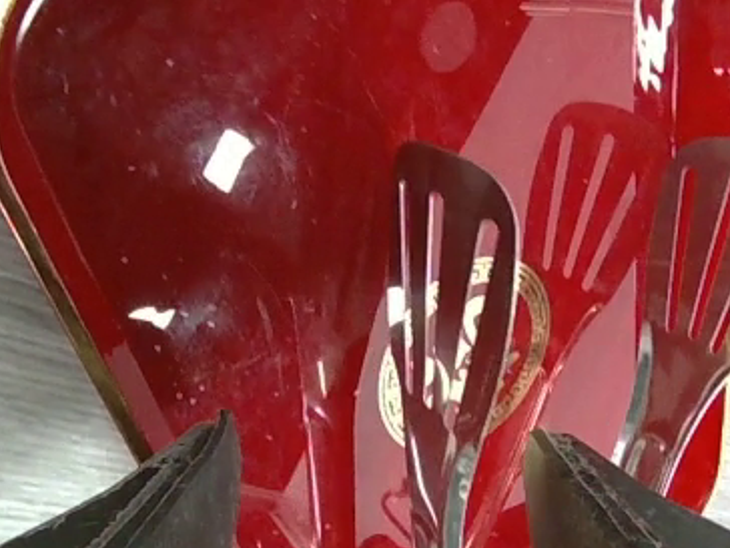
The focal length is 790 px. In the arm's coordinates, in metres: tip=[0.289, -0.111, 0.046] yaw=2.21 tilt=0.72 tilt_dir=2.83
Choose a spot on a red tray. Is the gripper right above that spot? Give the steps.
Red tray: at (211, 45)
Where the gripper would land: (385, 446)
Gap right in the image ≈ -0.014 m
Gap up in the image ≈ 0.069 m
Image right, in the arm's axes = (cos(yaw), sin(yaw)) = (cos(2.21), sin(2.21)) = (-0.597, 0.803)
Image up, in the arm's axes = (-sin(yaw), cos(yaw)) = (-0.803, -0.597)
Move = gap right × image right + gap up × image up = -0.014 × (-0.597, 0.803) + 0.069 × (-0.803, -0.597) = (-0.047, -0.052) m
Goal = tip + move = (0.289, -0.111) + (-0.047, -0.052) = (0.242, -0.163) m
Length of the move = √((-0.047)² + (-0.052)²) = 0.070 m
Lined up (within 0.02 m)? 0.070 ≥ 0.02, so no
